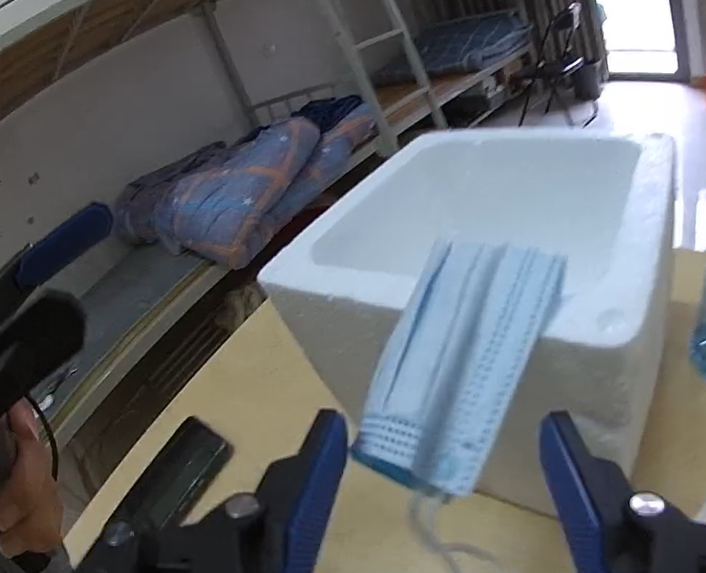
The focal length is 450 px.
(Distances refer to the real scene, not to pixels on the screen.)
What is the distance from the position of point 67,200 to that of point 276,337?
2017 mm

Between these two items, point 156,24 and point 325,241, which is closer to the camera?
point 325,241

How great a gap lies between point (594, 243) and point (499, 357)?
176 mm

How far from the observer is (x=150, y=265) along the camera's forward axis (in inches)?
67.50

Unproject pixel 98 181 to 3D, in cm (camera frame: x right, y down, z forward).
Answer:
(-133.2, -53.6, 197.2)

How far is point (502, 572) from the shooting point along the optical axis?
0.658 feet

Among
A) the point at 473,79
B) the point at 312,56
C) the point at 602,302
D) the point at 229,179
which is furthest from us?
the point at 312,56

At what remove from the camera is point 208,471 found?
1.137 ft

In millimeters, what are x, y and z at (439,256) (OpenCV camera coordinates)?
(29, -10, 150)

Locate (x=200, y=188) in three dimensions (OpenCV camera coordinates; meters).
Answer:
(-0.519, -0.325, 1.408)

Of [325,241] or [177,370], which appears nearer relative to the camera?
[325,241]

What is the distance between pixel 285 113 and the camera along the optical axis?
2466 millimetres

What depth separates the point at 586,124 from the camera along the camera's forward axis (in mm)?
2318

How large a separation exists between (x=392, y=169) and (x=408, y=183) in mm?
14

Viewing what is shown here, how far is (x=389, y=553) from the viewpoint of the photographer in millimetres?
239

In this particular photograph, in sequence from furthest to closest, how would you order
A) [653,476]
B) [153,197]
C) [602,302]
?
[153,197] → [653,476] → [602,302]

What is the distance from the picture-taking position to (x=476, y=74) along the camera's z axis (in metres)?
2.467

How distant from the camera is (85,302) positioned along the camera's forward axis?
1808mm

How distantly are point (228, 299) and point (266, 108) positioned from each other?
1301mm

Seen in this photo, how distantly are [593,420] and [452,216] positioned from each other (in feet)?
0.640

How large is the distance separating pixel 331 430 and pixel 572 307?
0.080 metres

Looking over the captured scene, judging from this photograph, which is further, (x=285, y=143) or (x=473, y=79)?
(x=473, y=79)

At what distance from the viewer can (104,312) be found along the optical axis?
158.1 centimetres
